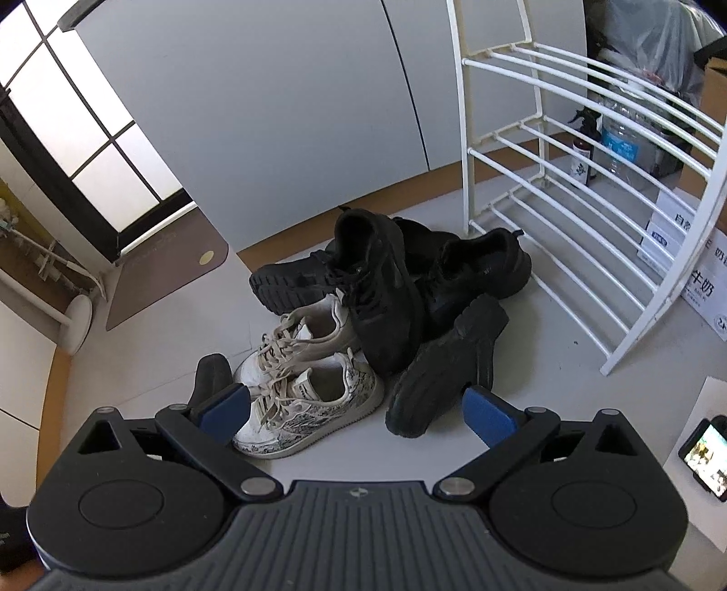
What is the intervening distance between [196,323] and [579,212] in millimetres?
918

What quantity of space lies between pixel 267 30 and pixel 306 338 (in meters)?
0.48

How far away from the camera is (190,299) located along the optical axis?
0.82 metres

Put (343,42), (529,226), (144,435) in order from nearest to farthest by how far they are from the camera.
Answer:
(144,435), (343,42), (529,226)

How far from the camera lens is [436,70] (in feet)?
1.57

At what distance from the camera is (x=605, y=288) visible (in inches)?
19.11

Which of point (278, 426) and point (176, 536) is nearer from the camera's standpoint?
point (176, 536)

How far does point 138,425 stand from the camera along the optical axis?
71 mm

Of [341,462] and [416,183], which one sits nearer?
[341,462]

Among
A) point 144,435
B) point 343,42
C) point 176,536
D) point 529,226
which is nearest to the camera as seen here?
point 176,536

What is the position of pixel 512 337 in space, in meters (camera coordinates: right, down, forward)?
(0.246, 0.048, 0.512)

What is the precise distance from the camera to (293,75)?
44.1 cm

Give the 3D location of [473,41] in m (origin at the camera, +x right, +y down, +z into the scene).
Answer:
(0.193, -0.461, 0.423)

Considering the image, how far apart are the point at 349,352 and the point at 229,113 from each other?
431 millimetres

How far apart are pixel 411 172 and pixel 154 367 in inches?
30.67

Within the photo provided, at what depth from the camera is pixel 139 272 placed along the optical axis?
3.294ft

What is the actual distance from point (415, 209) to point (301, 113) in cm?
33.5

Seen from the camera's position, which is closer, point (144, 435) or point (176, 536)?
point (176, 536)

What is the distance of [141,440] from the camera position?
6.9 cm

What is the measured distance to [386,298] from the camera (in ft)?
1.49

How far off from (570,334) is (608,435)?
49.5 cm

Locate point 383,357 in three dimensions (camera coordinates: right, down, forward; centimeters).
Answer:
(2.9, 6.8, 45.7)

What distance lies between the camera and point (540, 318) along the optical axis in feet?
1.67
